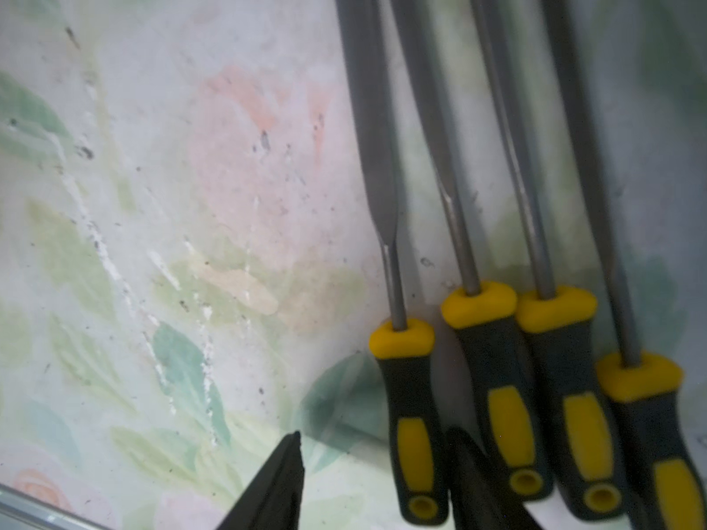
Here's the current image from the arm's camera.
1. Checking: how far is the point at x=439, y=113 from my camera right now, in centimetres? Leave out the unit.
7
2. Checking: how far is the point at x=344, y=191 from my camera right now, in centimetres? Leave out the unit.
8
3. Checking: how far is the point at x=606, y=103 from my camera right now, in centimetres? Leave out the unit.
6
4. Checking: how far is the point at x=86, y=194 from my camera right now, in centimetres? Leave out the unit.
9
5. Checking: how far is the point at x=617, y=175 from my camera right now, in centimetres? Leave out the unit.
6
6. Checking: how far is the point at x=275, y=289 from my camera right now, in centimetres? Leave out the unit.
9
